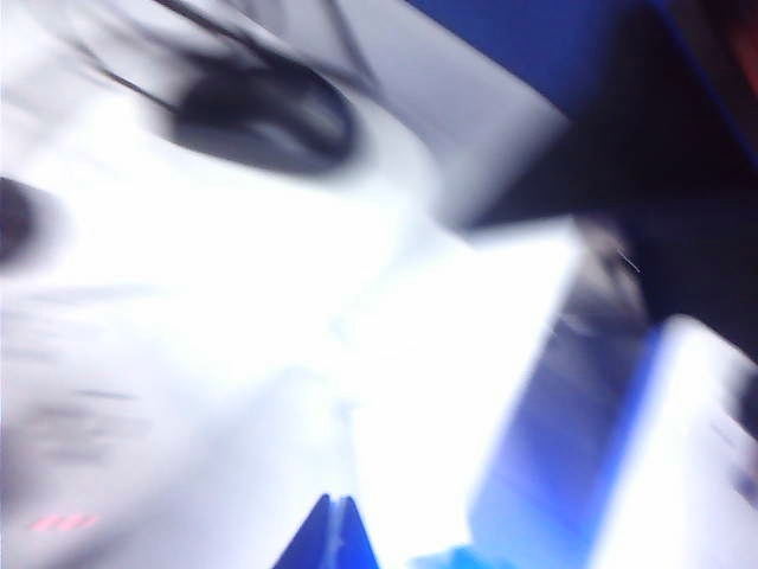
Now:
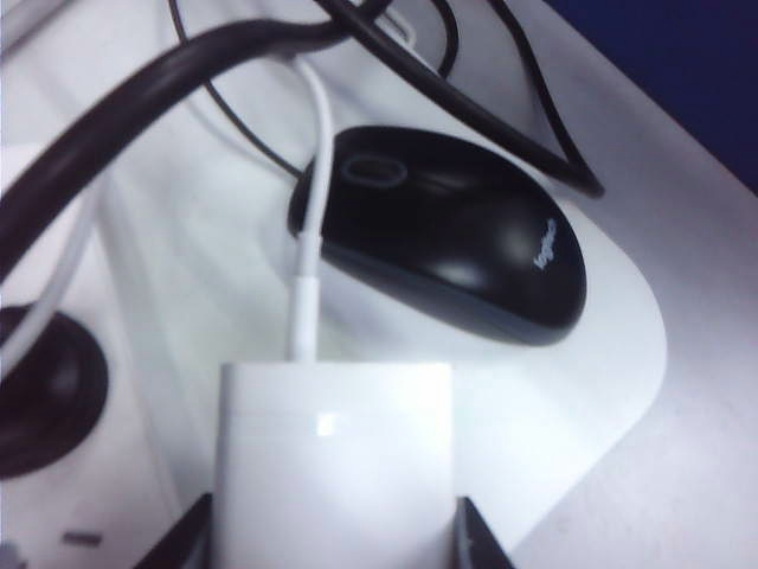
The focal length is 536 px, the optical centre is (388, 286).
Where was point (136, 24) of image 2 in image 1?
out of view
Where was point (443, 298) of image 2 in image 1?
[251, 145]
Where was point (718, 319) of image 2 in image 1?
[484, 161]
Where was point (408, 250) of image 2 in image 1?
[218, 117]
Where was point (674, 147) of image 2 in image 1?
[440, 45]
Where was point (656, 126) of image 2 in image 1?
[425, 31]
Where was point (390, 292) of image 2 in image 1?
[219, 153]
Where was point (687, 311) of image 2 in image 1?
[461, 159]
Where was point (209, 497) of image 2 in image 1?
on the gripper
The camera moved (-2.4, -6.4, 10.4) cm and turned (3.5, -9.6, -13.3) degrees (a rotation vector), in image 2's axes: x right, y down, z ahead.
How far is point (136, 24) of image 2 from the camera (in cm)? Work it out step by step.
Match in image 1: out of view, so can't triangulate
Depth ≈ 20.5 cm
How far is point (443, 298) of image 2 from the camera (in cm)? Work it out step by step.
Match in image 1: (251, 145)
Lens distortion: small
Corrected for the turn = (251, 145) rotated by (-3.5, 9.6, 13.3) degrees = (375, 166)
Shift in y = 166 − 298 = -132 px
Pixels from centre = 166 − 286 = -120 px
Depth = (focal length × move down − pixels from centre × move ahead) ÷ shift = (536 × (-6.4) − (-120) × 10.4) ÷ (-132) = (-3430.4 − (-1248)) ÷ (-132) = -2182.4 ÷ (-132) = 16.5 cm
